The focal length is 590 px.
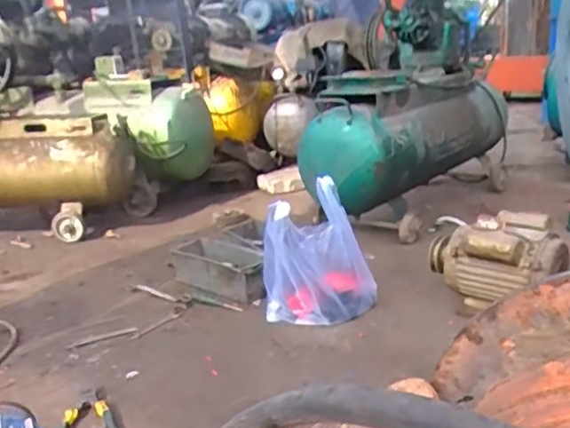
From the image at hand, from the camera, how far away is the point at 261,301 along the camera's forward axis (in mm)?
1436

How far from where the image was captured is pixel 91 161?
6.711 feet

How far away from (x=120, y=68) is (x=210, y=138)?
460 millimetres

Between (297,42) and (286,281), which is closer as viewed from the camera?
(286,281)

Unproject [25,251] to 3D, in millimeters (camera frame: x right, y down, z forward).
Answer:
(-887, 129, 2019)

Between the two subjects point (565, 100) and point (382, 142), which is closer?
point (382, 142)

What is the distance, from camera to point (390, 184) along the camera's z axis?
1637 mm

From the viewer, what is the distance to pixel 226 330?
131.9cm

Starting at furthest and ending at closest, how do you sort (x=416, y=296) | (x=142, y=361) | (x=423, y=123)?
(x=423, y=123) → (x=416, y=296) → (x=142, y=361)

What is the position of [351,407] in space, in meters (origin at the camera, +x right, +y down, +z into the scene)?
(0.034, 0.100, 0.307)

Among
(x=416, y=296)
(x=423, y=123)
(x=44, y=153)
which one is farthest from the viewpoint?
(x=44, y=153)

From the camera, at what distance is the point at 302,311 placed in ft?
4.367

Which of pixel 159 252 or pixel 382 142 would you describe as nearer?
pixel 382 142

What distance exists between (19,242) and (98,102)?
59.7cm

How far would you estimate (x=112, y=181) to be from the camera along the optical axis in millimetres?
2135

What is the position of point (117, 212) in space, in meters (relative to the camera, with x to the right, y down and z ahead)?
(-0.650, -0.005, 2.295)

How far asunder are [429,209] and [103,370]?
1203 mm

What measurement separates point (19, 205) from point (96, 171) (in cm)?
51.9

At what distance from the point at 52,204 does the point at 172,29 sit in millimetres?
796

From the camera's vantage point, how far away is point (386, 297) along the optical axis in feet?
4.693

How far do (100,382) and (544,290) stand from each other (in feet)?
2.937

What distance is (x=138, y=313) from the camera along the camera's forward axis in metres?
1.428

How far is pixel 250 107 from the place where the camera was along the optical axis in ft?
8.011
